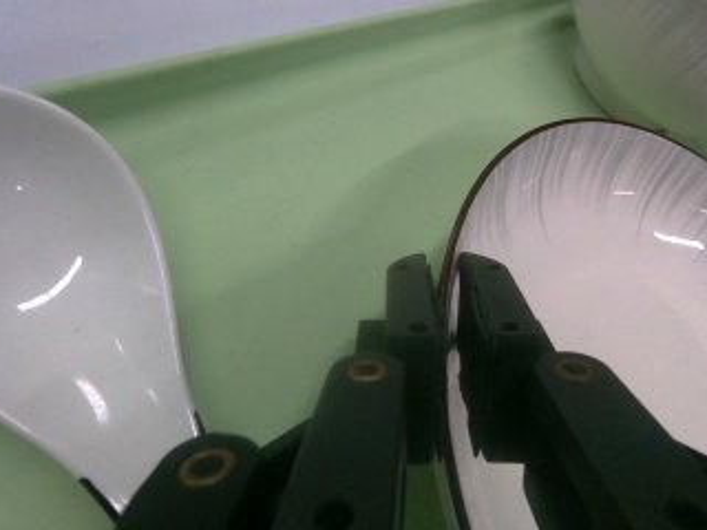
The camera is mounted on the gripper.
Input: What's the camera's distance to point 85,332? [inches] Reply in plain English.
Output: Looks like 3.6 in.
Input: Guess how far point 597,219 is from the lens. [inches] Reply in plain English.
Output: 6.2 in from the camera.
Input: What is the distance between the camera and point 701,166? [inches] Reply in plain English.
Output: Maybe 6.2 in.
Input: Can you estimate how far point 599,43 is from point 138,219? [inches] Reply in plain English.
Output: Around 7.1 in, point to point.
